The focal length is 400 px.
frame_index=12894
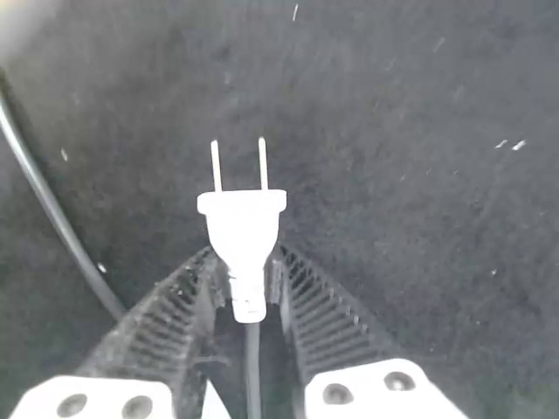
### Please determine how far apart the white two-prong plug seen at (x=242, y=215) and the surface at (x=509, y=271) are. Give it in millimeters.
approx. 102 mm

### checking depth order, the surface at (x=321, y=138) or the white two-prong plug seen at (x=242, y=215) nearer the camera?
the white two-prong plug seen at (x=242, y=215)

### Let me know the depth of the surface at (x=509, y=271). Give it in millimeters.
approx. 146 mm

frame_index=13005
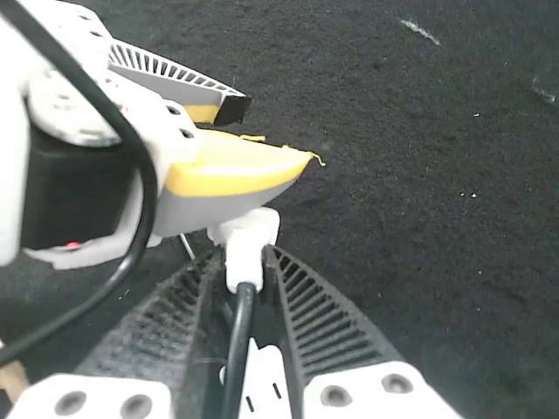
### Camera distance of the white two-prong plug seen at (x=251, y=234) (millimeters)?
approx. 124 mm

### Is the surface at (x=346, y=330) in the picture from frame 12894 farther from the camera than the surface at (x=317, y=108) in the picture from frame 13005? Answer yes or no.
no

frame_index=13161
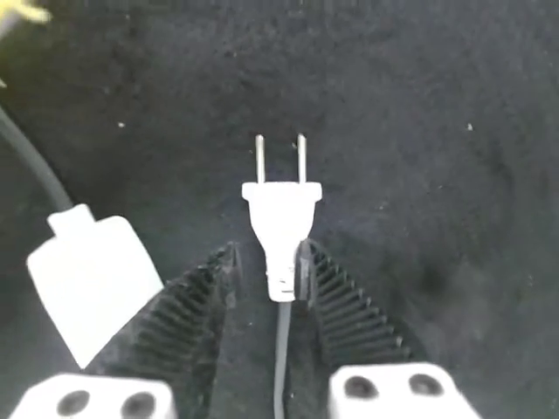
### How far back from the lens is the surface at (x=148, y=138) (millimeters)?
approx. 123 mm

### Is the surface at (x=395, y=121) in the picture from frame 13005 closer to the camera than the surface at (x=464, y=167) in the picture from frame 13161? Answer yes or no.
no

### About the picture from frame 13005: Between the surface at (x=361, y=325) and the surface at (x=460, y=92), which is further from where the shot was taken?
the surface at (x=460, y=92)

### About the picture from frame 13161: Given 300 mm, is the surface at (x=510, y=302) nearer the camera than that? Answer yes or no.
yes

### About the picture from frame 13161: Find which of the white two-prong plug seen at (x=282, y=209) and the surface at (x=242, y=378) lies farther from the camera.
the surface at (x=242, y=378)

